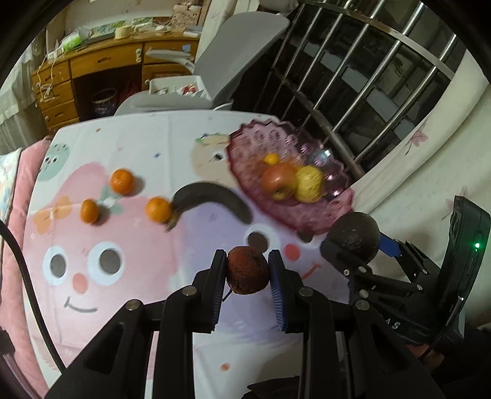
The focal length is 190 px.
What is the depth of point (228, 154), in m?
0.30
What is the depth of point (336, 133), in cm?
48.1
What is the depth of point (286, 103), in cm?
65.0
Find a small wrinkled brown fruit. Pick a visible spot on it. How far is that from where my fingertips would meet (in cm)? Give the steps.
Where the fingertips would meet: at (244, 257), depth ≈ 13.1 cm
Small wrinkled brown fruit: at (247, 270), depth ≈ 10.5 cm
Forward = object depth - fingertip depth = 10.5 - 13.1 = -2.6 cm
Right of the fingertips ≈ 0.2 cm
Down from the fingertips ≈ 0.1 cm
Total distance = sqrt(forward^2 + right^2 + down^2) = sqrt((-2.6)^2 + 0.2^2 + 0.1^2) = 2.6 cm
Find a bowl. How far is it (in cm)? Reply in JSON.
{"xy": [245, 153], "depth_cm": 35.7}
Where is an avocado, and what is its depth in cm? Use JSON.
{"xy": [356, 238], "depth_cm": 14.5}
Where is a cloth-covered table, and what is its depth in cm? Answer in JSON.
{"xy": [129, 131], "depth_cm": 34.8}
